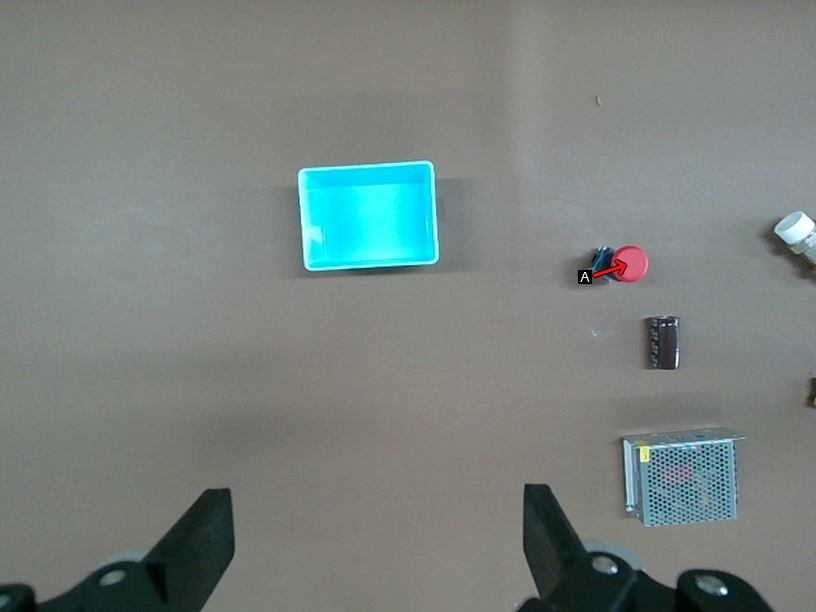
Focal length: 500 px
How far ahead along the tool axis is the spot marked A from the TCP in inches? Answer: ~14.2 in.
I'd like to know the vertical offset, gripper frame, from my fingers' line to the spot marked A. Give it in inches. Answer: Up 3.1 in.
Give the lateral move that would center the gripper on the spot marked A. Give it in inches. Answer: Right 9.1 in.
